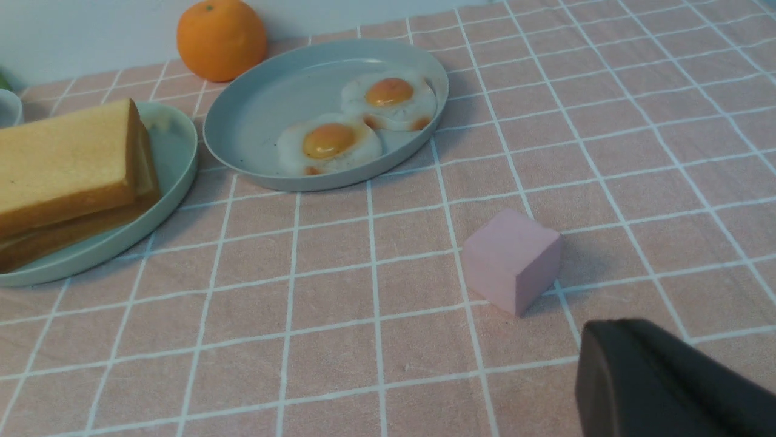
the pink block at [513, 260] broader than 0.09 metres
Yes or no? No.
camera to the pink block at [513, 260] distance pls Depth: 258 millimetres.
